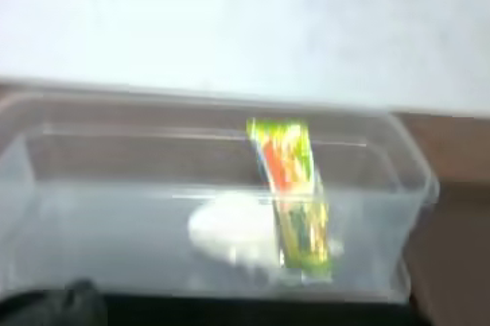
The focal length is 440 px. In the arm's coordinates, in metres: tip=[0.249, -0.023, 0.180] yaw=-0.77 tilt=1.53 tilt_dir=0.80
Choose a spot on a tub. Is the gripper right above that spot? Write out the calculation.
Tub: at (74, 190)
Going straight down, the gripper lands: below the image
Gap right in the image ≈ -0.124 m
Gap up in the image ≈ 0.142 m
Image right, in the arm's axes = (cos(yaw), sin(yaw)) = (cos(-0.77), sin(-0.77)) = (0.718, -0.696)
Image up, in the arm's axes = (-sin(yaw), cos(yaw)) = (0.696, 0.718)
Move = gap right × image right + gap up × image up = -0.124 × (0.718, -0.696) + 0.142 × (0.696, 0.718) = (0.010, 0.188) m
Target = tip + move = (0.249, -0.023) + (0.010, 0.188) = (0.259, 0.165) m
Length of the move = √(0.010² + 0.188²) = 0.188 m
Lined up (within 0.02 m)? 0.188 ≥ 0.02, so no
